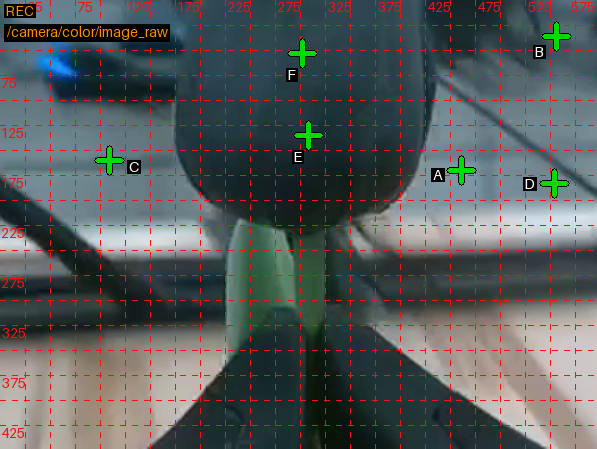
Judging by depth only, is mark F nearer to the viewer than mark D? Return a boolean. true
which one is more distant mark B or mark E mark B
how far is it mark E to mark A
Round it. 3.1 m
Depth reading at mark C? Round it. 2.9 m
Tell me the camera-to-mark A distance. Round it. 3.1 m
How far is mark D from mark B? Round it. 2.0 m
